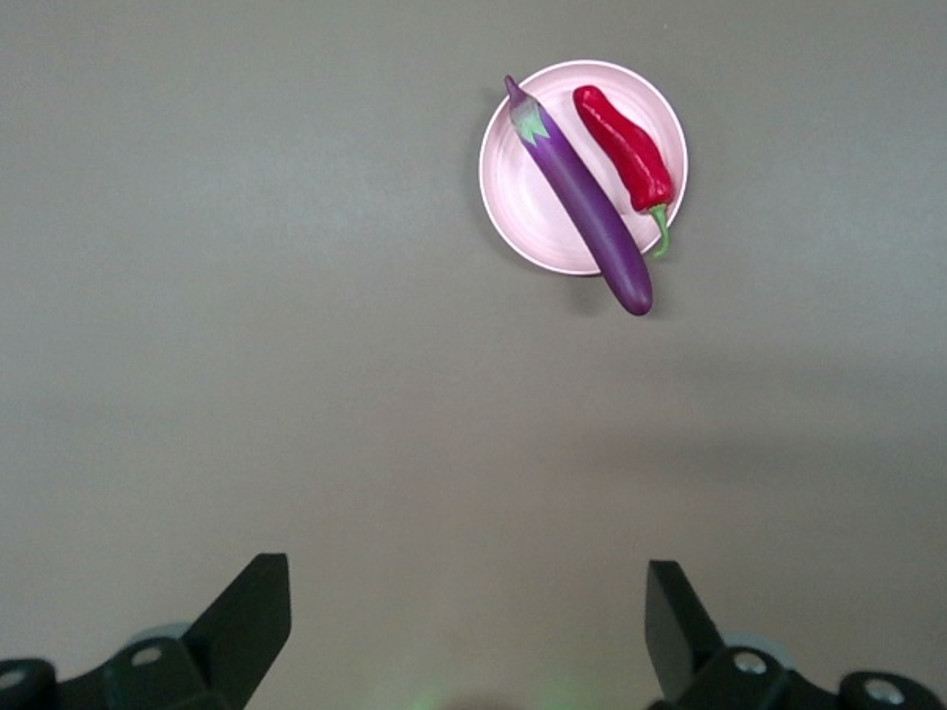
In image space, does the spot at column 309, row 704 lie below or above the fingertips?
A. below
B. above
A.
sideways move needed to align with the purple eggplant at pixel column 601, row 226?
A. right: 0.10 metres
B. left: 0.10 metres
A.
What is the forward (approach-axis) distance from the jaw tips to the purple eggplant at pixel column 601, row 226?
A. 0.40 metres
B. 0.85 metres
A.
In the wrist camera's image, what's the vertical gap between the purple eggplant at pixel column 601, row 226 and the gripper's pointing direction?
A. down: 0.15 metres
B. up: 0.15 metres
B.
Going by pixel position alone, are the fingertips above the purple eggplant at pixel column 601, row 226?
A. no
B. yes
A.
